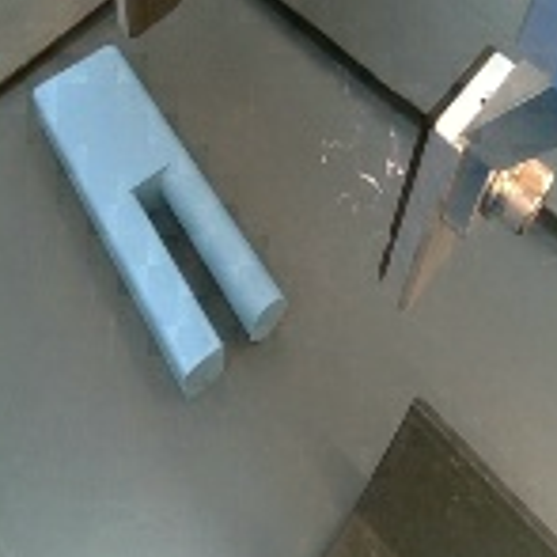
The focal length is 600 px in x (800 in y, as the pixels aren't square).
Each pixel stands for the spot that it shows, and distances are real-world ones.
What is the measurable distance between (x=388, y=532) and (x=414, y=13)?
7.89 inches

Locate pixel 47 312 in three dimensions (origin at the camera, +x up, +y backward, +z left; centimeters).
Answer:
(-1.2, -26.3, 10.5)

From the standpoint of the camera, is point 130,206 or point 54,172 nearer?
point 130,206

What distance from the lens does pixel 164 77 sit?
0.331 m

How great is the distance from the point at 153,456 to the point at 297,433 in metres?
0.059

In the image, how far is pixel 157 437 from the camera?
243mm

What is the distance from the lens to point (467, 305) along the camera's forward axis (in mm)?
279

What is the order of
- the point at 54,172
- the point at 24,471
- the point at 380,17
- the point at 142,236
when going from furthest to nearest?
the point at 380,17 → the point at 54,172 → the point at 142,236 → the point at 24,471

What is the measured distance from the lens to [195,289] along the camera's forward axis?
274mm

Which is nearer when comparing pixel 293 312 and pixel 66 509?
pixel 66 509

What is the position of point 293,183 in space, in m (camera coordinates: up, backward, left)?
(0.036, -0.304, -0.007)

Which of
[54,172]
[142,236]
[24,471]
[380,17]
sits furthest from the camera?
[380,17]

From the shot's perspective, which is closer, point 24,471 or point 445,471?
point 445,471

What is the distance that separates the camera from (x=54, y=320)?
26.2 cm

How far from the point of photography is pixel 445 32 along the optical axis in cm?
31.0

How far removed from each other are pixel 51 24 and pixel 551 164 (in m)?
0.271

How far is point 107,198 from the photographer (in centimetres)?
26.7

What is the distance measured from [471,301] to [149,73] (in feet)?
0.639

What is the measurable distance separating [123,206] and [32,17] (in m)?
0.122

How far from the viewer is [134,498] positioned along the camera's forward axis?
0.232 metres

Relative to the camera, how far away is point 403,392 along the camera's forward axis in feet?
0.849

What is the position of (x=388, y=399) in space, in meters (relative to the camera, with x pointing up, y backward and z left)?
(-0.038, -0.257, -0.046)

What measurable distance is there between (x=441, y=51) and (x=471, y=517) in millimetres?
181
